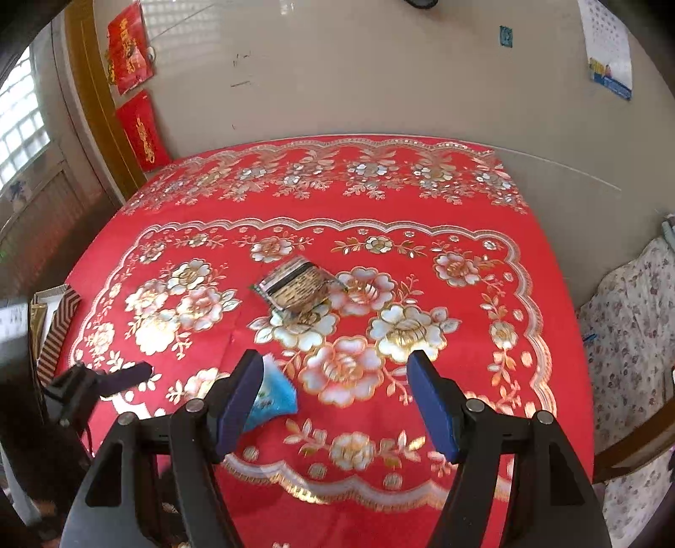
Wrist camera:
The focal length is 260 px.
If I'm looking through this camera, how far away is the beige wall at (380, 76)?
In this image, the depth of the beige wall at (380, 76) is roughly 37.9 cm.
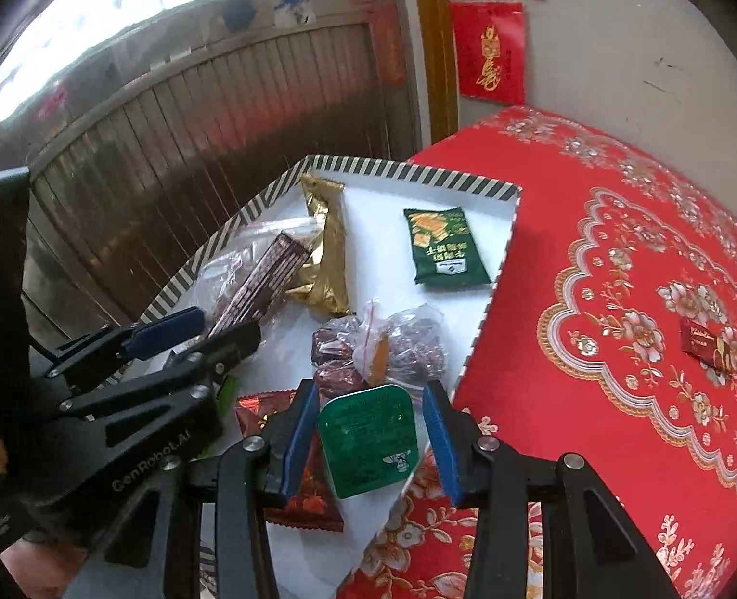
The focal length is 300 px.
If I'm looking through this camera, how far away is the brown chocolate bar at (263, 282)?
In this image, the depth of the brown chocolate bar at (263, 282) is roughly 17.4 cm.
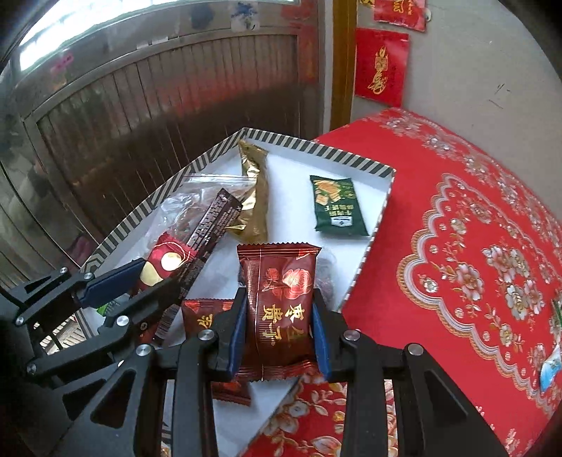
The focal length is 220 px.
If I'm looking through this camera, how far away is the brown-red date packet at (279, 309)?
In this image, the depth of the brown-red date packet at (279, 309) is roughly 10.2 cm.
